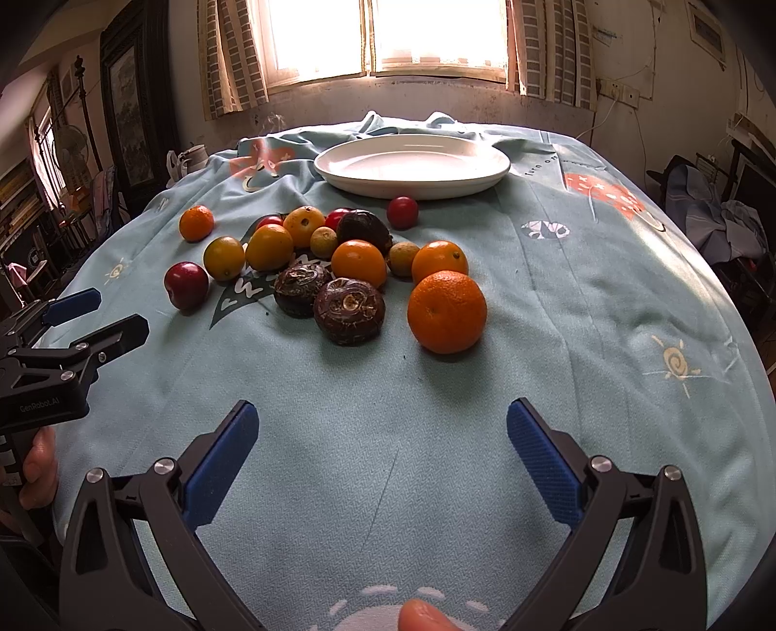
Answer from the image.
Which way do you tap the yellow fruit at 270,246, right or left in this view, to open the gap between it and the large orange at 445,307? left
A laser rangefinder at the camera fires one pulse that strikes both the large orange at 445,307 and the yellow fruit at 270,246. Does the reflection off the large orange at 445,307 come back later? no
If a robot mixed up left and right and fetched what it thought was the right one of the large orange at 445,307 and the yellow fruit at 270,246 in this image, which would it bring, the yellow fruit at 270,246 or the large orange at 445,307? the yellow fruit
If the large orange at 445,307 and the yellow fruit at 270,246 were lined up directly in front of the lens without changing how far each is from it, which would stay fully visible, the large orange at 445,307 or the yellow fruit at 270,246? the large orange
